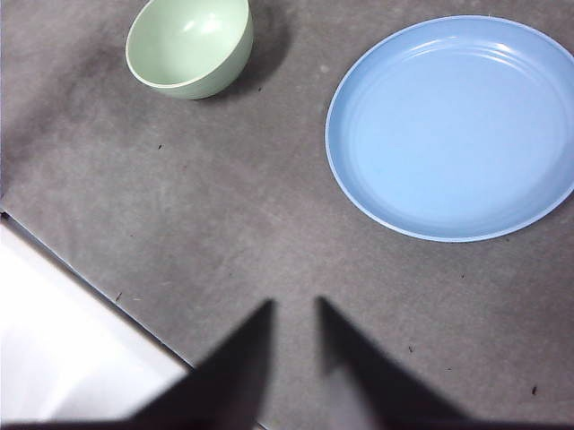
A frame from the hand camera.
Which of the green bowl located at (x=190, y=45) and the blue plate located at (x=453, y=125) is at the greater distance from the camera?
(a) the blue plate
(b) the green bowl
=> (b)
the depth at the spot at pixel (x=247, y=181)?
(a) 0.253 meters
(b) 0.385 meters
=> (b)
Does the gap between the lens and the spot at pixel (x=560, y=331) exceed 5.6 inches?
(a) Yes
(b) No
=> (a)
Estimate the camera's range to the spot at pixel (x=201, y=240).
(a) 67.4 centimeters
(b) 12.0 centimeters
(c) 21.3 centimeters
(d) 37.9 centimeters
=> (d)
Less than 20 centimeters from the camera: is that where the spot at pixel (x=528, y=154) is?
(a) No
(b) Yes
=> (a)
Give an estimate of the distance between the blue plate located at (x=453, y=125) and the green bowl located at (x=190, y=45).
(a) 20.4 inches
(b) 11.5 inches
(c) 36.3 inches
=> (b)
